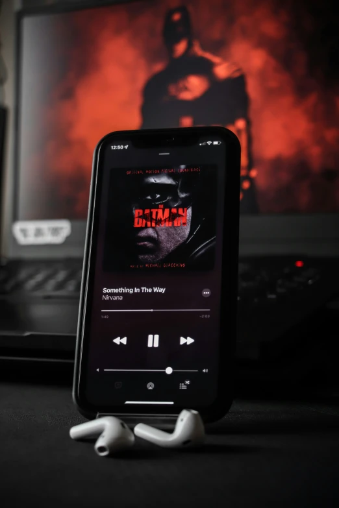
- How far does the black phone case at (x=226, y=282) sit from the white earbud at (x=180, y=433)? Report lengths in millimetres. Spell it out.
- Ninety-nine millimetres
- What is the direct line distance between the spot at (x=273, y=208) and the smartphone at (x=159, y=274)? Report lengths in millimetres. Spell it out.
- Two hundred eight millimetres
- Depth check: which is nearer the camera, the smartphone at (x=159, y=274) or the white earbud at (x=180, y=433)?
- The white earbud
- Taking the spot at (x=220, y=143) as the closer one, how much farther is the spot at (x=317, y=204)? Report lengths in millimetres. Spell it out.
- One hundred forty-eight millimetres
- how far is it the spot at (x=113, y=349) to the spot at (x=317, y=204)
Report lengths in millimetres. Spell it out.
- Two hundred forty-seven millimetres
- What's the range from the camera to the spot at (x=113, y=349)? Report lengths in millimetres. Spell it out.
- Four hundred fourteen millimetres
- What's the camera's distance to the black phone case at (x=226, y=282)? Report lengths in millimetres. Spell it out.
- Four hundred twelve millimetres
